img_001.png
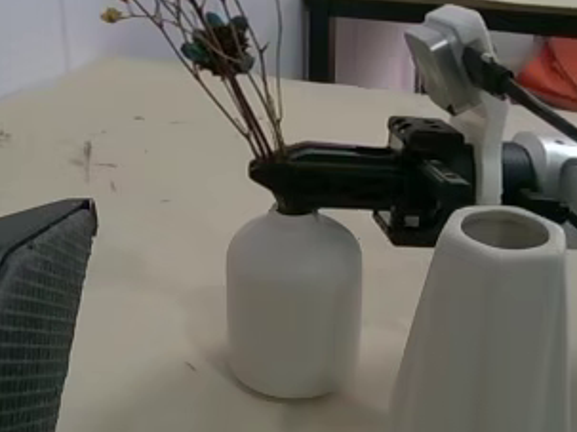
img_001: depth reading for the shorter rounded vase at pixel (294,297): 361 millimetres
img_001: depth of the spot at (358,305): 386 millimetres
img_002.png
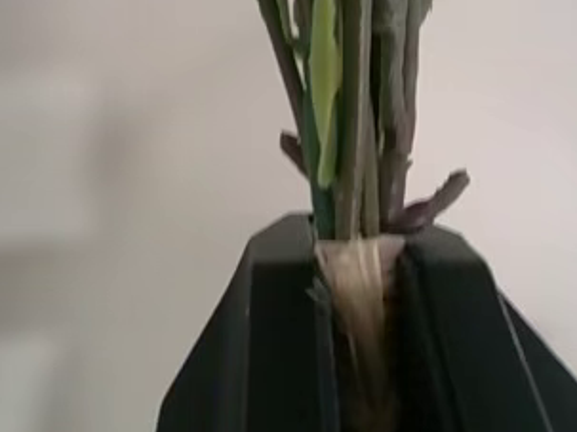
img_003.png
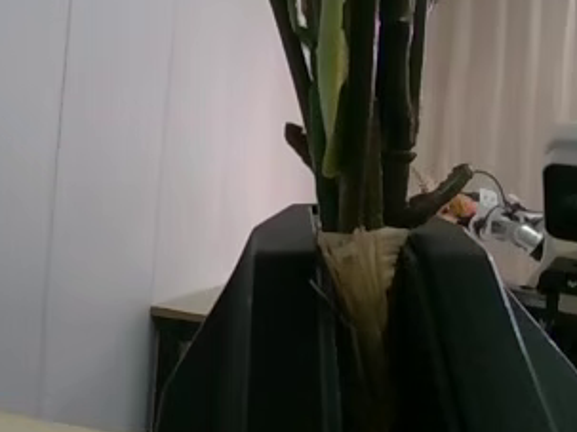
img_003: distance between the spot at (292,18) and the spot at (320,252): 32 millimetres
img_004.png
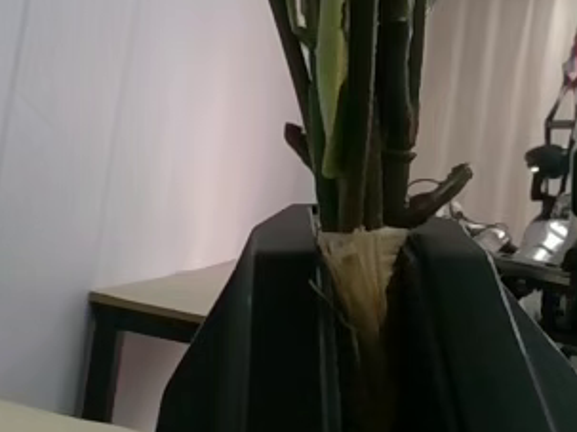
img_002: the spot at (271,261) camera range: 79 millimetres
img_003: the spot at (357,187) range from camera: 86 millimetres
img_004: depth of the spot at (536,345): 69 millimetres
